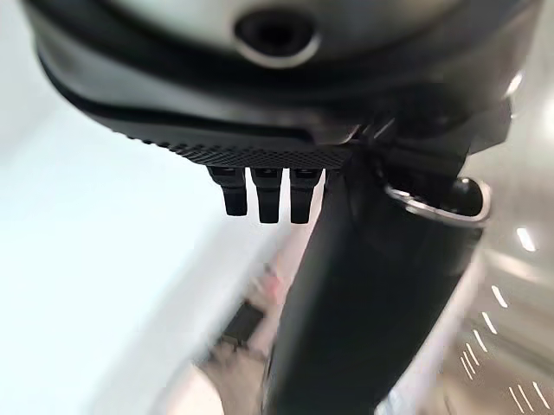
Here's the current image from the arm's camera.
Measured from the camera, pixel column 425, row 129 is 5.3 cm away.
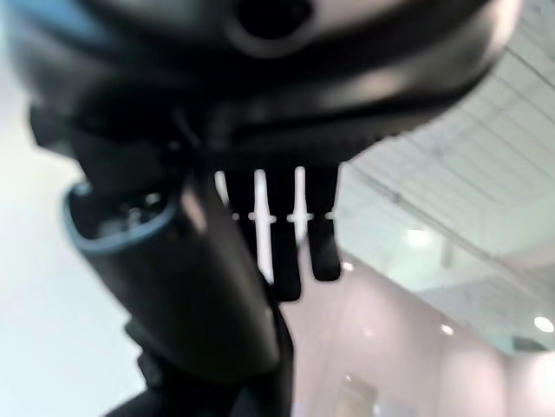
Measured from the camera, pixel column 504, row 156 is 181.9 cm away.
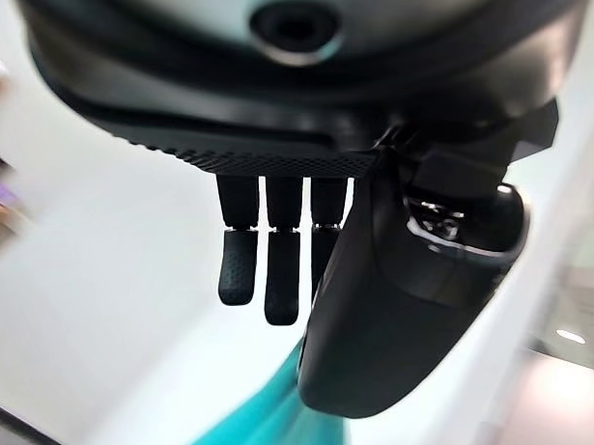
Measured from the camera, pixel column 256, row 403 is 10.8 cm away.
